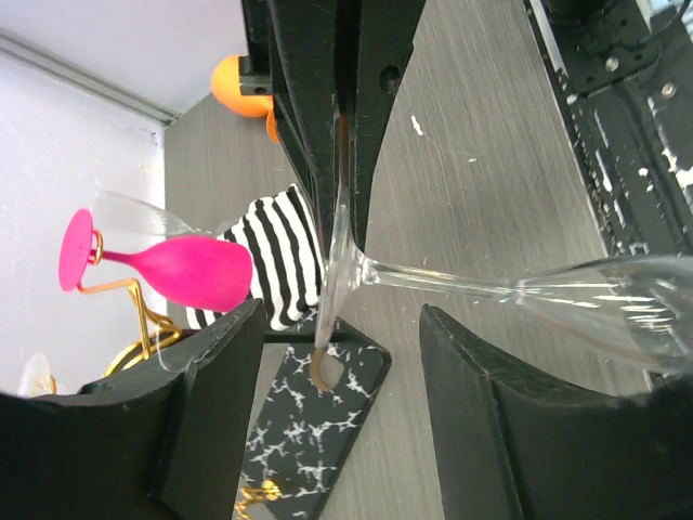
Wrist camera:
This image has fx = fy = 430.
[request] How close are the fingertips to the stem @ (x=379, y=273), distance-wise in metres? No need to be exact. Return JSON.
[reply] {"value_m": 0.04}
